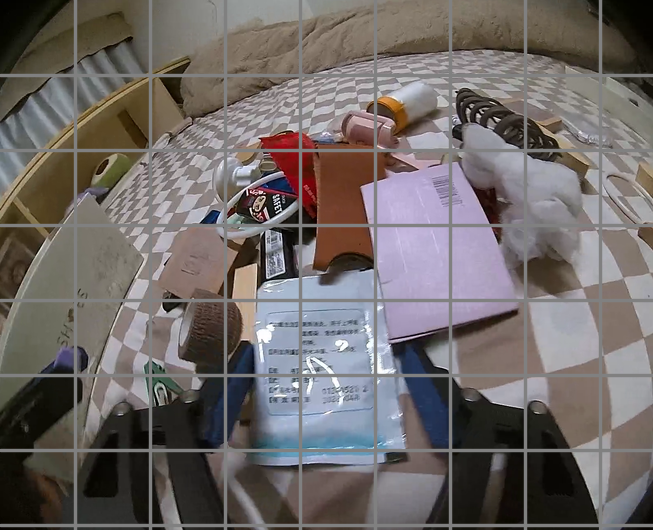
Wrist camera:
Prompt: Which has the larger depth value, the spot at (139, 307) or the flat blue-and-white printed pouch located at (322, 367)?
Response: The spot at (139, 307)

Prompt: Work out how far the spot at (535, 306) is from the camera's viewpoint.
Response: 8.8 cm

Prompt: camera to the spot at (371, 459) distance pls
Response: 7.8 cm

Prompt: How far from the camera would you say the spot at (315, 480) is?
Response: 7.8 cm

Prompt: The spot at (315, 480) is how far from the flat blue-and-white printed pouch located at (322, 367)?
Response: 5.3 cm

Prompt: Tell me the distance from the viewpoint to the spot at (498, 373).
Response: 8.1 cm

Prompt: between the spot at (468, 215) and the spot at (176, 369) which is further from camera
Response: The spot at (176, 369)

